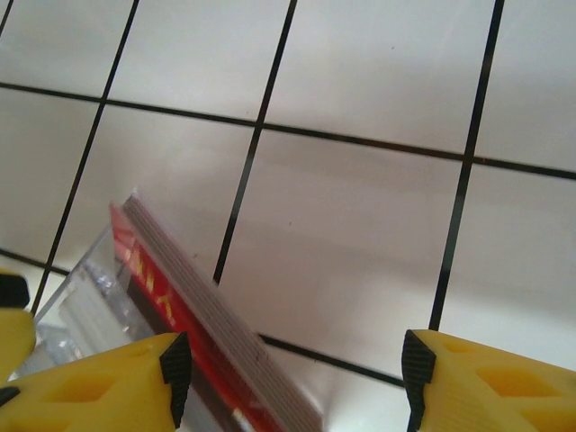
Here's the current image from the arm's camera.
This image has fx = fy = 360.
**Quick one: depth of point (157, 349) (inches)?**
~3.1 in

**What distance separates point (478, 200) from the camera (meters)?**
~0.152 m

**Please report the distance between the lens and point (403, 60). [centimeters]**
~16.9 cm

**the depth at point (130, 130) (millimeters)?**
~199 mm

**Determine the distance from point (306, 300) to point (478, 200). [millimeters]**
~86 mm

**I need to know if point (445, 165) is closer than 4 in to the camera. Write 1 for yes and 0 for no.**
0

